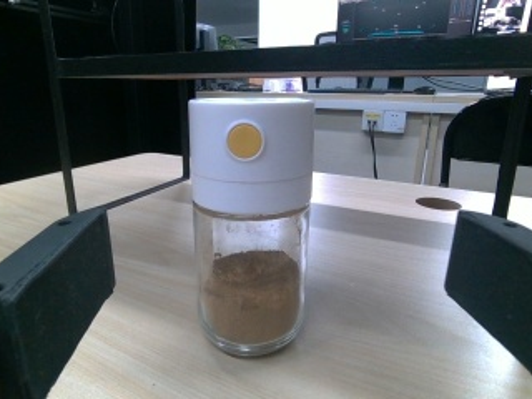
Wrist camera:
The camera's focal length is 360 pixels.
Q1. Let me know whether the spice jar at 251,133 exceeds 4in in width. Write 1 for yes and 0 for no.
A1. 0

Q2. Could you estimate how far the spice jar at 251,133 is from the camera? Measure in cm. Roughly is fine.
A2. Approximately 15cm.

